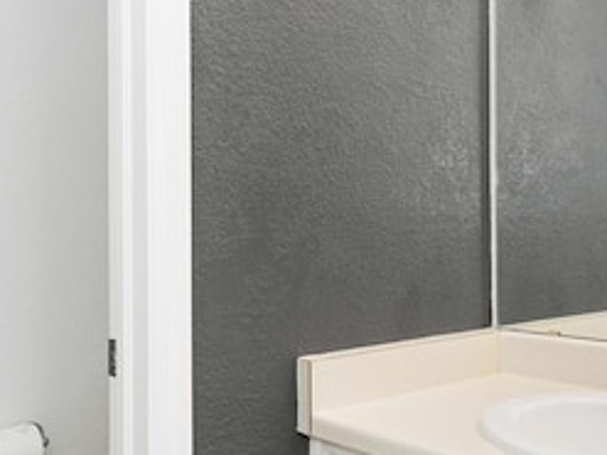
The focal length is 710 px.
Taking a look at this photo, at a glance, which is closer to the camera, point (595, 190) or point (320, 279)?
point (320, 279)

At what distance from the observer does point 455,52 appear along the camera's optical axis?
1454 mm

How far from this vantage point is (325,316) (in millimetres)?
1206

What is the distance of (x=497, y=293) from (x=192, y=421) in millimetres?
730

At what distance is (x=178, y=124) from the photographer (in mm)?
1025

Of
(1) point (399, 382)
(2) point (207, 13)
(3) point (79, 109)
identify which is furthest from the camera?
(3) point (79, 109)

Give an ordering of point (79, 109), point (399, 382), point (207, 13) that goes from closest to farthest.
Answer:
point (207, 13)
point (399, 382)
point (79, 109)

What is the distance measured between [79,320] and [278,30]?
3.87 ft

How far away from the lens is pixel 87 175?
6.56 ft

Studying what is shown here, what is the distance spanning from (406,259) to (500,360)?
13.1 inches

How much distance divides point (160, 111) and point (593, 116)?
2.98 feet

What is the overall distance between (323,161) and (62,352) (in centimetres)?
112

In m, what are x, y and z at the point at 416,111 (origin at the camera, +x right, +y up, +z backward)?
(0.21, 0.22, -1.37)

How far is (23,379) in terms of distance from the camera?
187 cm

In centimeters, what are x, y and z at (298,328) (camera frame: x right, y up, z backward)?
(-1, -17, -117)

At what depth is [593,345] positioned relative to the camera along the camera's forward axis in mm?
1344

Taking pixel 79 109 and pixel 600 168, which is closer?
pixel 600 168

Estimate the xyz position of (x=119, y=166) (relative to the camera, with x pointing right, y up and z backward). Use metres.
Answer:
(-0.27, 0.09, -1.04)

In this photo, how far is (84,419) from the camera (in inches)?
79.2

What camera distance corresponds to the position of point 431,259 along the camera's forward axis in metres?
1.38

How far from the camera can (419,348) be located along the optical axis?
51.7 inches

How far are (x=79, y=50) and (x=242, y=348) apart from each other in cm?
123

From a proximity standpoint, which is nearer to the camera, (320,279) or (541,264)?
(320,279)
